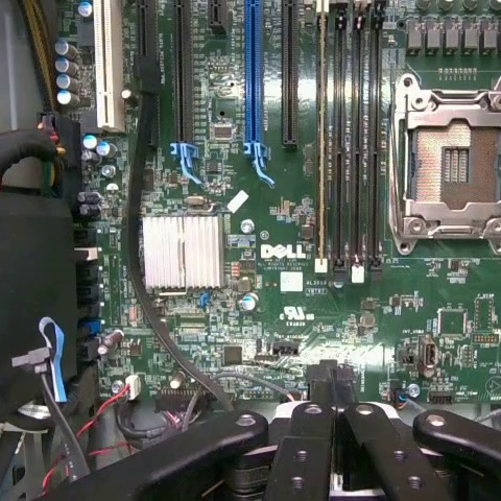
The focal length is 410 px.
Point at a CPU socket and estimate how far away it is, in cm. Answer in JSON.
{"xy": [454, 151], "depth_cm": 23.5}
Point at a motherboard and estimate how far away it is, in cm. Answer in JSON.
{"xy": [368, 172], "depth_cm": 23.6}
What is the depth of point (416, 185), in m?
0.236
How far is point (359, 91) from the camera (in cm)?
23.4
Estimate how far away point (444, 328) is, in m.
0.247
